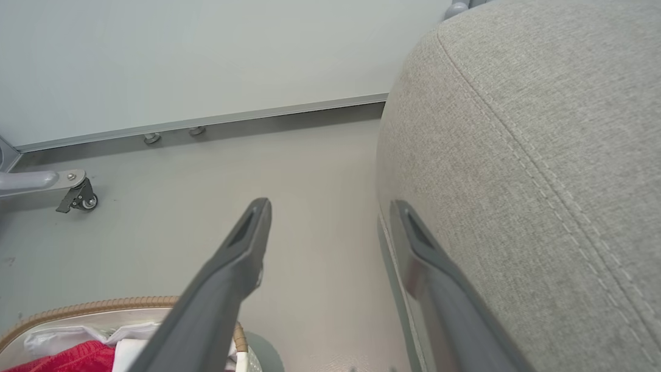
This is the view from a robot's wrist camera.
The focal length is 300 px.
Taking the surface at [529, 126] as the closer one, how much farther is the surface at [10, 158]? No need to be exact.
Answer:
Approx. 44cm
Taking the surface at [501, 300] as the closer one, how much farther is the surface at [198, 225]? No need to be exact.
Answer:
Approx. 39cm
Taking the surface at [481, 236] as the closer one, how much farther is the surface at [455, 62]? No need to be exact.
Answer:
Approx. 5cm
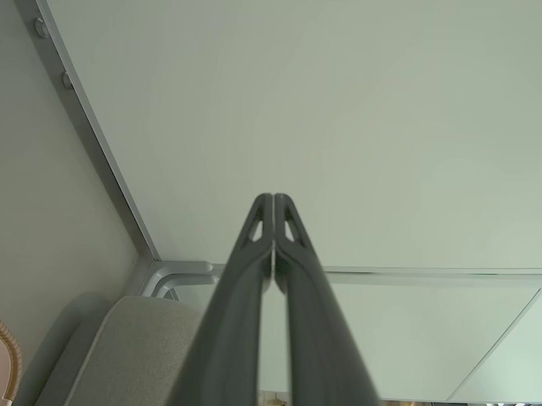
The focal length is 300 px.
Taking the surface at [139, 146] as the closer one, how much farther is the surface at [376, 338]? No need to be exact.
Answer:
Approx. 41cm
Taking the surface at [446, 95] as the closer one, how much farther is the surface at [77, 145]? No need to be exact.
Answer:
Approx. 15cm
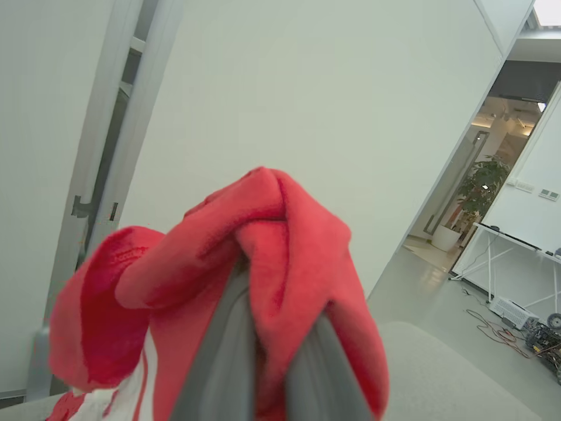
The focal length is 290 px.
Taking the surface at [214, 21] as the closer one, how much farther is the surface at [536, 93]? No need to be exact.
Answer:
Approx. 256cm
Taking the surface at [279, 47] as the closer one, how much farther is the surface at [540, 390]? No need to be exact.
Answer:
Approx. 120cm
